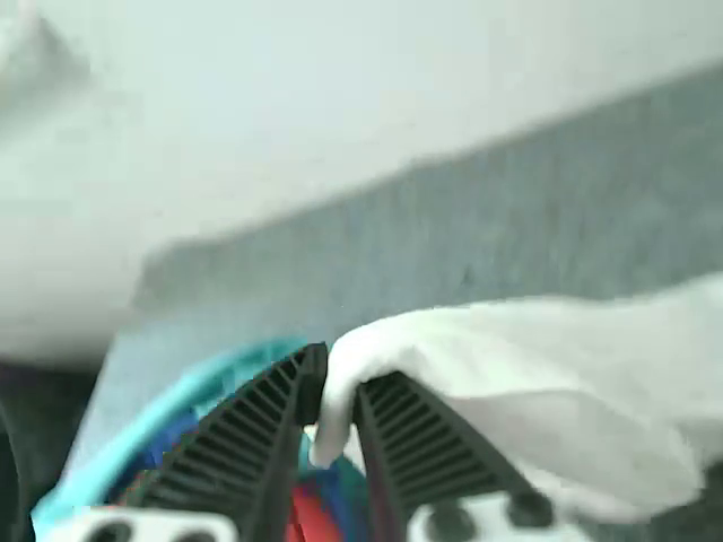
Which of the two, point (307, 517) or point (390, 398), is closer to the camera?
point (390, 398)

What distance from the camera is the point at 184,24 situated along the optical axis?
17.31 inches

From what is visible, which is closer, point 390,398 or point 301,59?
point 390,398

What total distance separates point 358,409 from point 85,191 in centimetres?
58.5

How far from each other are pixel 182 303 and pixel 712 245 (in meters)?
0.49

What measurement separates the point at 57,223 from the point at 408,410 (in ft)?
2.15

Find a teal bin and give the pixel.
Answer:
(168, 395)

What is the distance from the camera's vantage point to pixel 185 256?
0.62 meters

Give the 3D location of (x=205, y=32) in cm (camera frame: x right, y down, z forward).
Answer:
(-13.4, -20.8, 44.5)

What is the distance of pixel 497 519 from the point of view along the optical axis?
0.07m

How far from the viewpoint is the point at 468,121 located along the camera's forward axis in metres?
0.50

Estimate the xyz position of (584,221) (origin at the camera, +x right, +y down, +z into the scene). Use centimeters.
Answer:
(17.6, -3.9, 40.0)

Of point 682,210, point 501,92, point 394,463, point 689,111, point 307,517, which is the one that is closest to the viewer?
point 394,463

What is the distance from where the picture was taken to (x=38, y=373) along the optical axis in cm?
89.5

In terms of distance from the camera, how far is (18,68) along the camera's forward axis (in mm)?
450

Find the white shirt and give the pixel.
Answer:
(541, 363)

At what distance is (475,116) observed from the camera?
1.626 ft

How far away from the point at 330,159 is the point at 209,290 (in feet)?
0.64

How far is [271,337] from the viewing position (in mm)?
477
